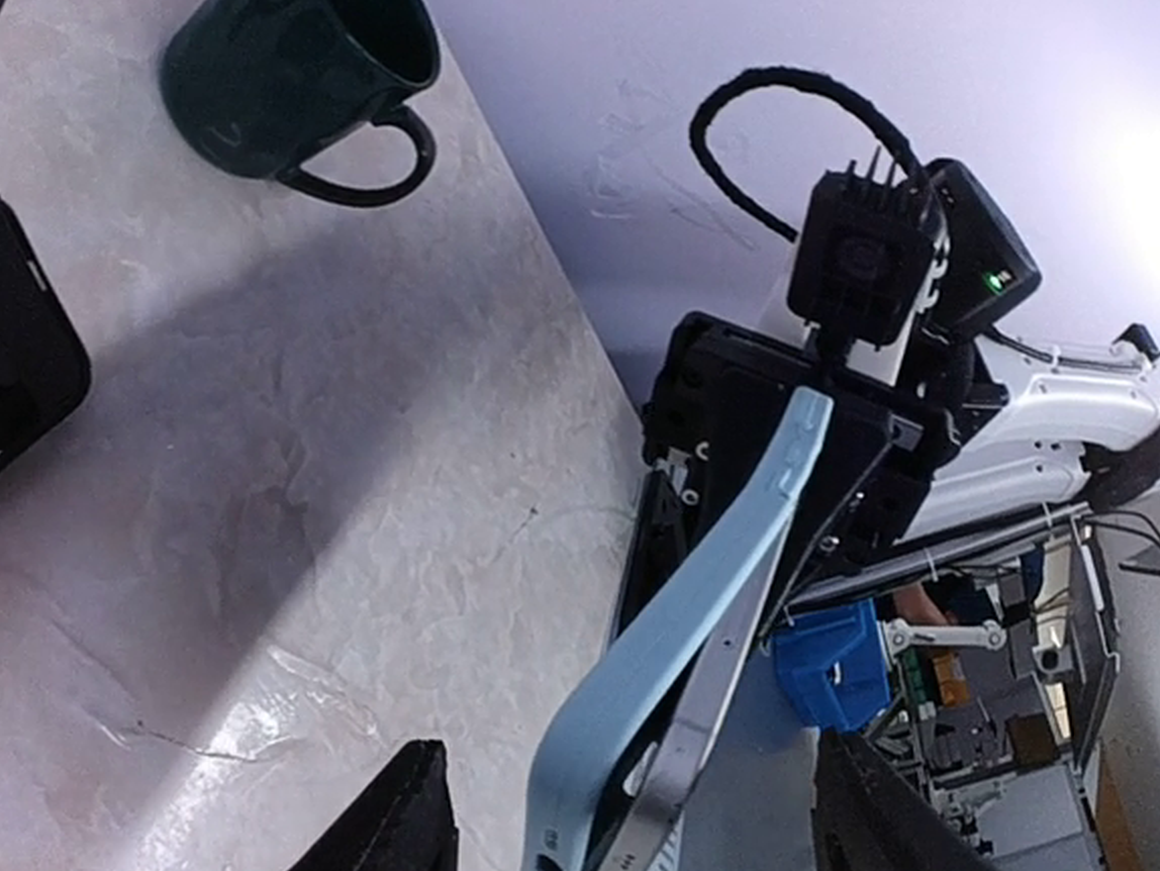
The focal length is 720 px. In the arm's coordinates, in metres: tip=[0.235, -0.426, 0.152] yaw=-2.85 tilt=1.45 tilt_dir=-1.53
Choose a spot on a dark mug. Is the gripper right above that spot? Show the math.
Dark mug: pixel (310, 47)
Where the gripper would land: (603, 776)
Error right in the image ~ -0.100 m
Error up in the image ~ 0.202 m
Image right, in the arm's axes = (cos(yaw), sin(yaw)) = (cos(-2.85), sin(-2.85)) = (-0.958, -0.287)
Image up, in the arm's axes = (-sin(yaw), cos(yaw)) = (0.287, -0.958)
Move = error right * image right + error up * image up = -0.100 * (-0.958, -0.287) + 0.202 * (0.287, -0.958) = (0.154, -0.165) m
Target = tip + move = (0.235, -0.426) + (0.154, -0.165) = (0.389, -0.591) m
Length of the move = sqrt(0.154**2 + (-0.165)**2) = 0.226 m
Lined up (within 0.02 m)? 0.226 >= 0.02, so no
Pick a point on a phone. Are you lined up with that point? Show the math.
Phone: pixel (31, 360)
Where the gripper would land: (603, 776)
Error right in the image ~ -0.088 m
Error up in the image ~ 0.083 m
Image right, in the arm's axes = (cos(yaw), sin(yaw)) = (cos(-2.85), sin(-2.85)) = (-0.958, -0.287)
Image up, in the arm's axes = (-sin(yaw), cos(yaw)) = (0.287, -0.958)
Move = error right * image right + error up * image up = -0.088 * (-0.958, -0.287) + 0.083 * (0.287, -0.958) = (0.108, -0.054) m
Target = tip + move = (0.235, -0.426) + (0.108, -0.054) = (0.343, -0.480) m
Length of the move = sqrt(0.108**2 + (-0.054)**2) = 0.121 m
Lined up (within 0.02 m)? 0.121 >= 0.02, so no
